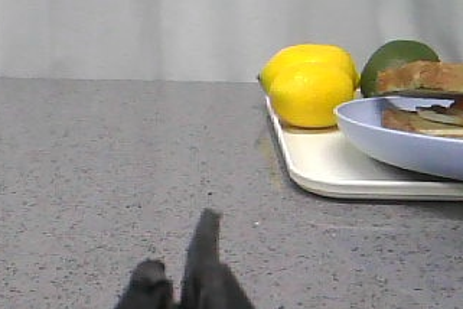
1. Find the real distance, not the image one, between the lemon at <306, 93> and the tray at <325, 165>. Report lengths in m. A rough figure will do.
0.09 m.
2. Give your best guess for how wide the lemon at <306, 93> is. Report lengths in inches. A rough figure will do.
3 in.
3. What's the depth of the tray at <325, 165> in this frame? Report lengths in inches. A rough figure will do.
20 in.
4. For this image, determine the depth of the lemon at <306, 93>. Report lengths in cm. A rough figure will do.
58 cm.
